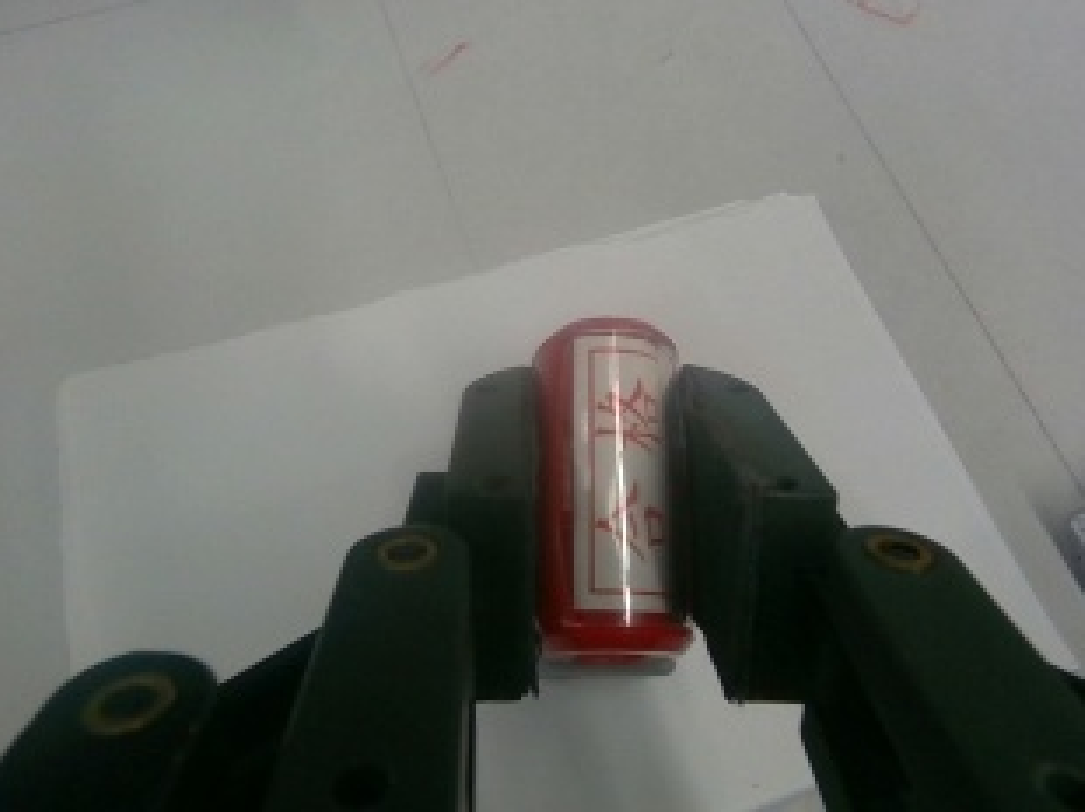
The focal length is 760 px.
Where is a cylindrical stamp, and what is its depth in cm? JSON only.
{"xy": [614, 628], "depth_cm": 8.4}
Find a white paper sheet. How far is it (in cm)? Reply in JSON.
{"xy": [246, 446], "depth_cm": 13.9}
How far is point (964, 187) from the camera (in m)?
0.163
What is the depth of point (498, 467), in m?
0.081
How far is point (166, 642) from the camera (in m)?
0.127
